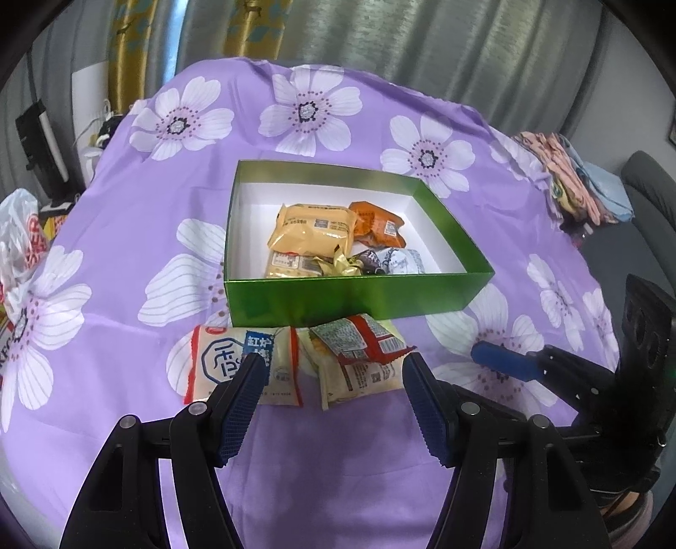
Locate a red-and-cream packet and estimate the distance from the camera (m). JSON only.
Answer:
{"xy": [359, 355], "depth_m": 0.186}

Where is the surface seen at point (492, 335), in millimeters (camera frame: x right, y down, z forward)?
(202, 60, 288)

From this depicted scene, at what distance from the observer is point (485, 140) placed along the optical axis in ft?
1.68

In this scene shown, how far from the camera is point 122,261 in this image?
0.22 metres

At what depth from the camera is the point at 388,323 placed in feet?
0.85

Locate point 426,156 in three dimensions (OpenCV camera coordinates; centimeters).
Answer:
(21.6, -31.5, 53.5)

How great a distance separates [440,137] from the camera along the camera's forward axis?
1.688 ft

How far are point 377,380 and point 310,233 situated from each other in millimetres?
150

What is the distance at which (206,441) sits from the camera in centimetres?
6.0

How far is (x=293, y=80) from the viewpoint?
1.357 feet

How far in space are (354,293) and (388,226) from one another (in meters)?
0.12

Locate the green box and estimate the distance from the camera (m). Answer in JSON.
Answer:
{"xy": [355, 300], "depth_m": 0.220}

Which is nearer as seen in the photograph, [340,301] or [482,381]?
[340,301]

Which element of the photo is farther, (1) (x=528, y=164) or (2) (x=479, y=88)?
(2) (x=479, y=88)

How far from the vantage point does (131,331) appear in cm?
18.2

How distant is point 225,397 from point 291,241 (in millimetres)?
195

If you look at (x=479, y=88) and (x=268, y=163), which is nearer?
(x=268, y=163)

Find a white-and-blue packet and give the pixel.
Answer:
(237, 363)

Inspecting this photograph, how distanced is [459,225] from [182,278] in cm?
32.4

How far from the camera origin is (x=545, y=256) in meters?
0.52
